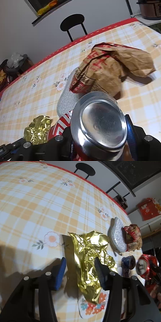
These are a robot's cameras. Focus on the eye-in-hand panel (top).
Quick one: depth of the crushed red can at 98,122? Report lengths in centimetres. Number only.
8.5
Tell me how far into the scene the gold wrapper at 38,129 sits, measured from the camera. Report lengths in centimetres. Number only.
26.5
So how far away from us is the black chair at 72,22 in this picture? Report lengths in centimetres. Number only.
89.4
The crumpled brown paper bag at 118,65 and the spot at 65,151: which of them is farther from the lens?
crumpled brown paper bag at 118,65
Tell me which of the spot at 157,77 and the spot at 66,1 is more distant from the lens.
spot at 66,1
